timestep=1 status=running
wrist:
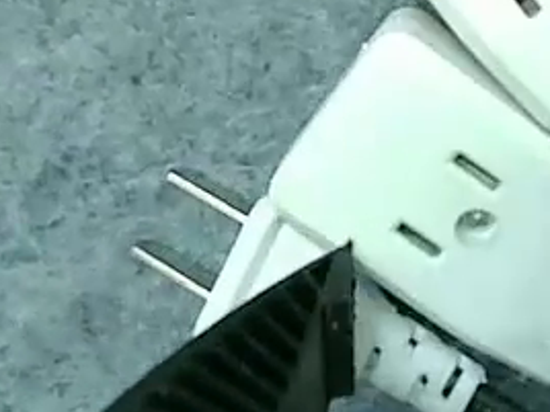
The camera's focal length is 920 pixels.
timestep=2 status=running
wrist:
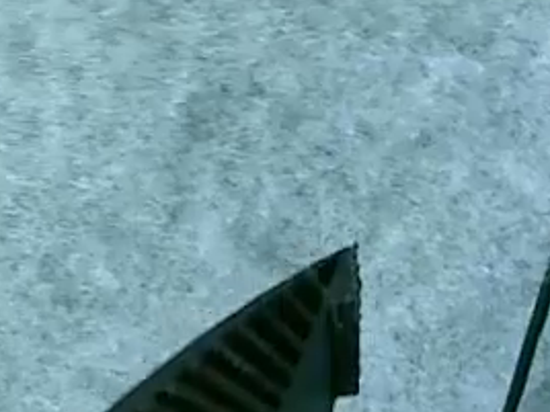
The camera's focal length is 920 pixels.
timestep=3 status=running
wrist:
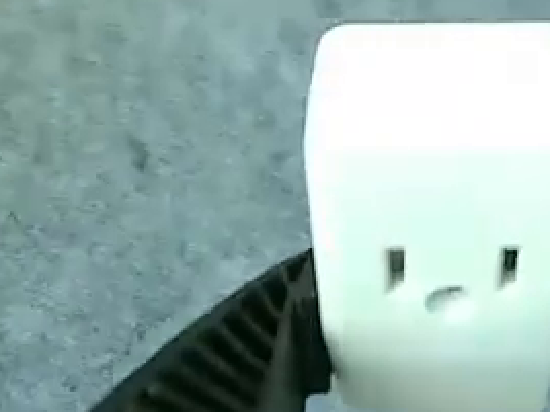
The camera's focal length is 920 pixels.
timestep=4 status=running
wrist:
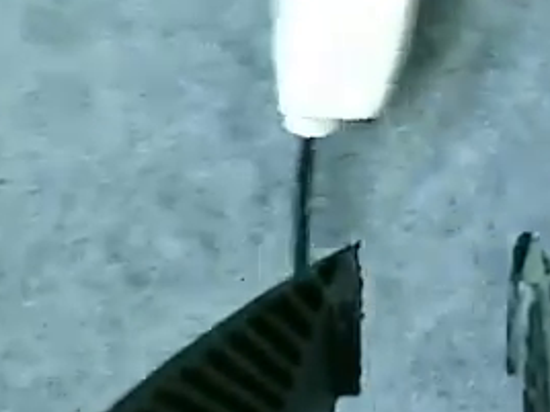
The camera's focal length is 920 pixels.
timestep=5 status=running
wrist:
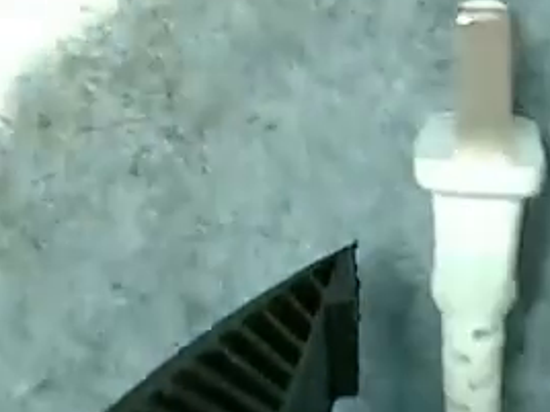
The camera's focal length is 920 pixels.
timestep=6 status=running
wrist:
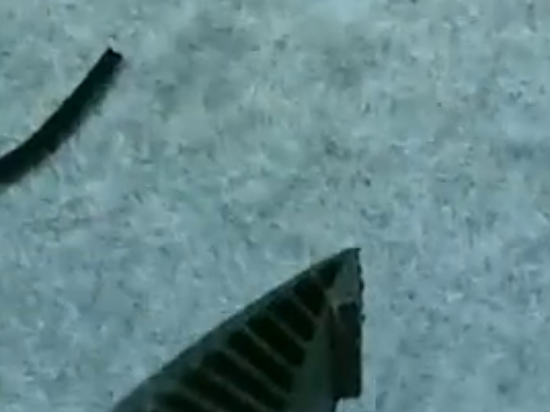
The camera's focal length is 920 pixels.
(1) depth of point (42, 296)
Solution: 8.0 in
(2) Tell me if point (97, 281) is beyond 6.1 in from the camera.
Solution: yes
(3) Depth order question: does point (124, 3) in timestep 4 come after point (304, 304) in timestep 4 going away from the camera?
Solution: yes
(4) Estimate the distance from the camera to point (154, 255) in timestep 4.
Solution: 8.2 in
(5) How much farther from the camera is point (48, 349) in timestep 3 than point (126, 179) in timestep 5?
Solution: 6.0 in
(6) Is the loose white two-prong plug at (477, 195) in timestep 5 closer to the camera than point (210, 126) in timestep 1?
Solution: yes
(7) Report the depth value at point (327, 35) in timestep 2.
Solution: 7.3 in
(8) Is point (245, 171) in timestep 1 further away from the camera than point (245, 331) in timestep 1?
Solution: yes
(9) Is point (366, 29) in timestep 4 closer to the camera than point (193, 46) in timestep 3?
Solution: yes
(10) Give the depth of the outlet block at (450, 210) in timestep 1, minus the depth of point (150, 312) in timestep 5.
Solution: -0.8 in
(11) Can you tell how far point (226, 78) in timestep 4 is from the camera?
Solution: 7.4 in
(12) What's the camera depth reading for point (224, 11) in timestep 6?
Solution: 7.8 in
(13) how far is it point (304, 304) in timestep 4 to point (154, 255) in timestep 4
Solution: 3.6 in
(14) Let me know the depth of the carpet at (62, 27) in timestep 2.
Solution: 7.7 in
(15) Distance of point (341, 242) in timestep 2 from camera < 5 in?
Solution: no
